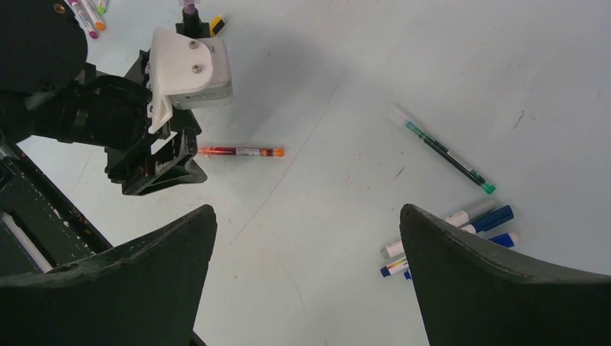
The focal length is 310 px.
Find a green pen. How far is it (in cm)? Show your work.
Location: (401, 117)
Edges: (392, 109), (495, 189)
Apparent size = sqrt((495 - 392)^2 + (189 - 109)^2) = 130 px
True size ≈ 13.8 cm
Depth = focal length * true size / apparent size = 310 * 13.8 / 130 = 32.9 cm
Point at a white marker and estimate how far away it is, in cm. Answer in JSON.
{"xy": [482, 208], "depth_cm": 31.1}
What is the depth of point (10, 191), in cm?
44.2
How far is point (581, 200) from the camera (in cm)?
29.6
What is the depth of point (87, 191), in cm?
41.7
